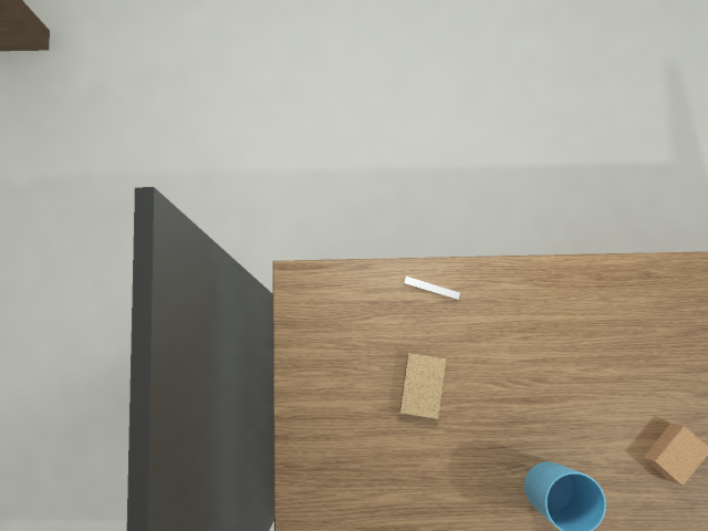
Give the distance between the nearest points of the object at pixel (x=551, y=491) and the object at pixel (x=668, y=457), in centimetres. ~11.9 cm
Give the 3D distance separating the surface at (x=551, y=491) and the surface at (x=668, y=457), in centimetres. ~18.6 cm
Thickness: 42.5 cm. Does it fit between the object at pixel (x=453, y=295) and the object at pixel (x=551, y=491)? No
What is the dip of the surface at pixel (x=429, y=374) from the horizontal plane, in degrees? ~0 deg
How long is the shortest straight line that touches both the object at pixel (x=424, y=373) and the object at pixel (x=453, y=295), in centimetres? ~9.9 cm
